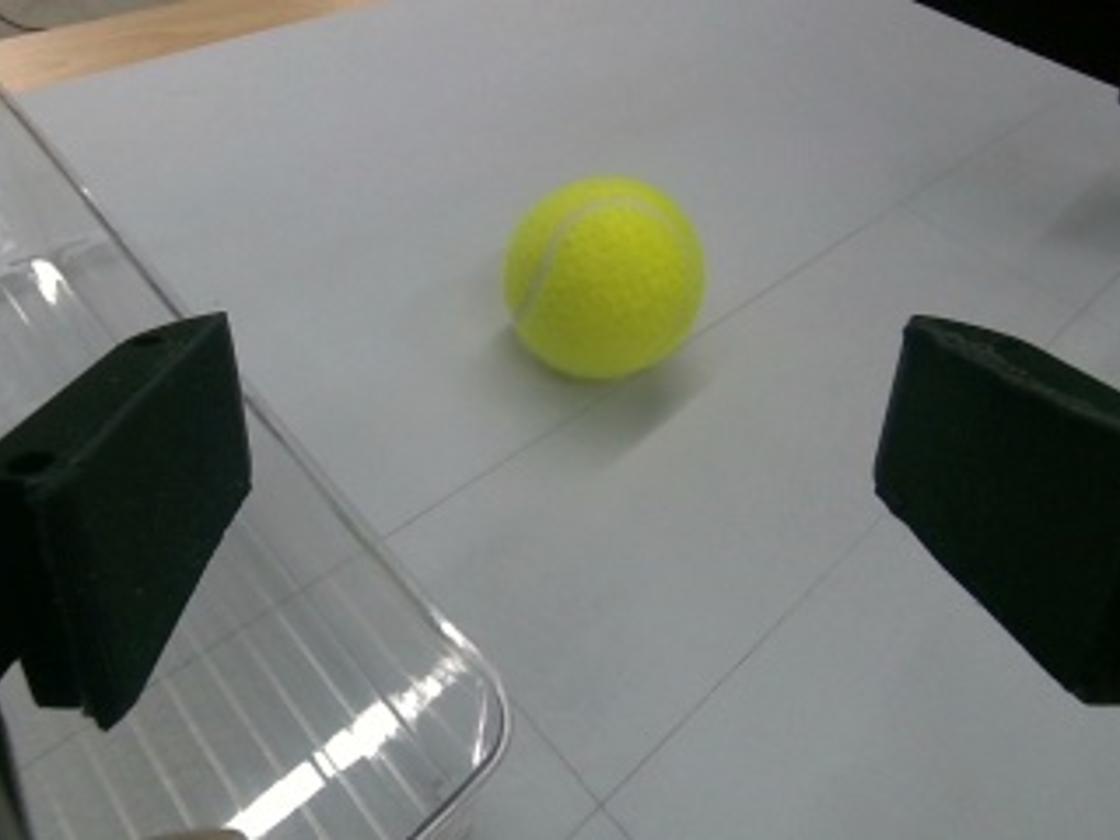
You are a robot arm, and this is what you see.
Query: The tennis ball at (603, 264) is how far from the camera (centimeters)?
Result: 22.5 cm
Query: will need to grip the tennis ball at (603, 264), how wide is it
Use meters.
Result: 0.062 m
